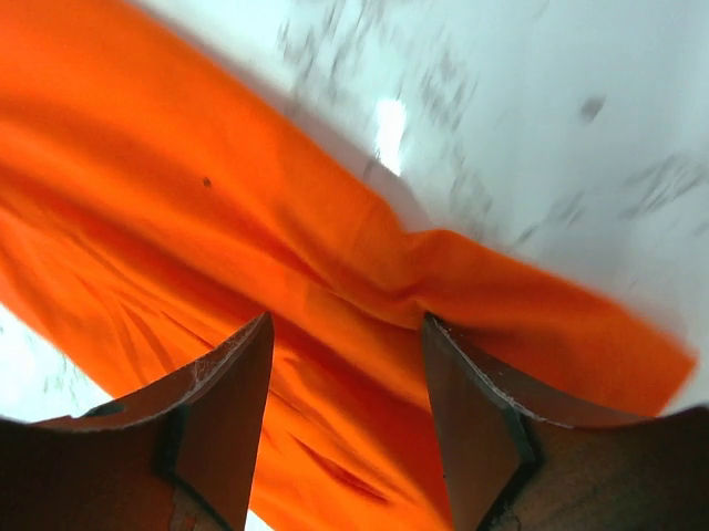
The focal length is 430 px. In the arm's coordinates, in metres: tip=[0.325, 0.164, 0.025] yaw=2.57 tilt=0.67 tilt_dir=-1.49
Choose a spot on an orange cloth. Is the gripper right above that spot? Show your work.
Orange cloth: at (168, 209)
Going straight down, the gripper lands at: (354, 319)
Error right in the picture ≈ -0.079 m
Error up in the picture ≈ 0.034 m
Picture right, in the arm's axes = (cos(yaw), sin(yaw)) = (cos(2.57), sin(2.57)) = (-0.841, 0.541)
Picture up, in the arm's axes = (-sin(yaw), cos(yaw)) = (-0.541, -0.841)
Move = error right · picture right + error up · picture up = -0.079 · (-0.841, 0.541) + 0.034 · (-0.541, -0.841) = (0.048, -0.071) m
Goal = tip + move = (0.325, 0.164) + (0.048, -0.071) = (0.373, 0.093) m
Length of the move = √(0.048² + (-0.071)²) = 0.086 m
Lined up (within 0.02 m)? 0.086 ≥ 0.02, so no
